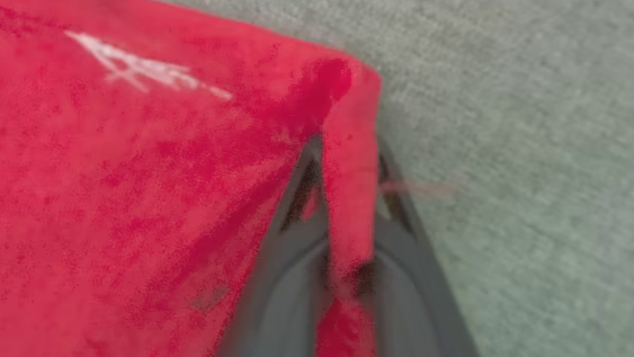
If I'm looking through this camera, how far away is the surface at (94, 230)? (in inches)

3.8

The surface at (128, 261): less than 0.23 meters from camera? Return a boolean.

True

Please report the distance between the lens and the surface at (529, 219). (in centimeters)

10.1

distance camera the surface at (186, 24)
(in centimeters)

9.3

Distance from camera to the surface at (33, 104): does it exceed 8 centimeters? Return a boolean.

True

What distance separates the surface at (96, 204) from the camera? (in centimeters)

9.6

